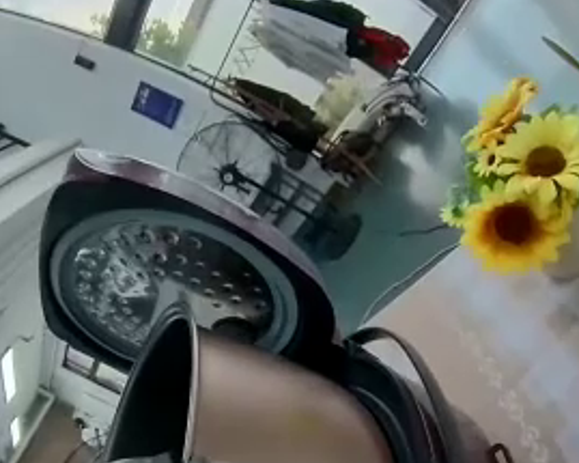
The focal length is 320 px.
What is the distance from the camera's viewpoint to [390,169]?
258.6 centimetres

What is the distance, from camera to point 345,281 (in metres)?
2.359

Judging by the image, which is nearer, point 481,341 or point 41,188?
point 481,341

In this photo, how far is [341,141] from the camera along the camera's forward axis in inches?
112.12

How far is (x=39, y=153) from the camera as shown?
2.328 metres

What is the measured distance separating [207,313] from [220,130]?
2.883 metres

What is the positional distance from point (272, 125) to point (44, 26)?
2.409 meters

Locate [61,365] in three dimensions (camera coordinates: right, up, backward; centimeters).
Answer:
(-395.8, -228.5, -444.1)

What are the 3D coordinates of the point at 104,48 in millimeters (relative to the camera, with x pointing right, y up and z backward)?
(-1546, 1777, -2581)

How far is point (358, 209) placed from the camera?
8.968ft

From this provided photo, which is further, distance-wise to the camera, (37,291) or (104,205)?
(37,291)

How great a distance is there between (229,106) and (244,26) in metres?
0.691

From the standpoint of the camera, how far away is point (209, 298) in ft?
0.904

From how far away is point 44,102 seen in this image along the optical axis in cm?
270.5

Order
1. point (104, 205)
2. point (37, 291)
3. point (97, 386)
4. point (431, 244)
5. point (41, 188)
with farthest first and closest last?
point (97, 386) → point (37, 291) → point (41, 188) → point (431, 244) → point (104, 205)

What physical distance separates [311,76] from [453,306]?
2.775 meters

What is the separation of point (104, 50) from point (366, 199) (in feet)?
8.617

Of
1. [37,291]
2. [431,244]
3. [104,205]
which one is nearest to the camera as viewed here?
[104,205]

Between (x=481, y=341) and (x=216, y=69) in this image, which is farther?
(x=216, y=69)

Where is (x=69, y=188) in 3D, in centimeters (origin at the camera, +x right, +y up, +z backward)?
(-13.6, 3.4, -17.9)

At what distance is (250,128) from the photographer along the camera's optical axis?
115.79 inches

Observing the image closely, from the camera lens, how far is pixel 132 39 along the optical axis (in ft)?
8.947

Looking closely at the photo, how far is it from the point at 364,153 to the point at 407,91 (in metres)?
0.582
